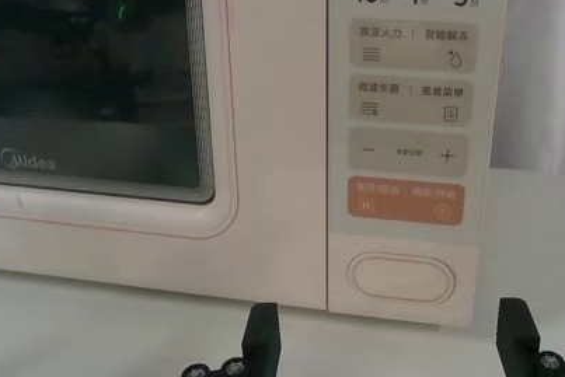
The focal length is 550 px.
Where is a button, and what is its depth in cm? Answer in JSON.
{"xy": [383, 276], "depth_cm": 29.6}
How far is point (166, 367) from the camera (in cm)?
28.6
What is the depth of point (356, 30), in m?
0.254
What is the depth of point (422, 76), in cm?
25.6
